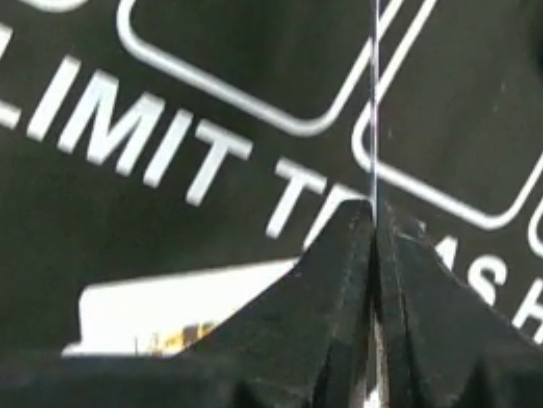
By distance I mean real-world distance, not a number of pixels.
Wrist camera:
Euclidean distance the spot at pixel [192, 240] to the spot at pixel [440, 44]:
0.096 metres.
camera range to the spot at pixel [80, 202]:
0.235 metres.
distance camera to the spot at pixel [192, 240]:
0.248 metres.
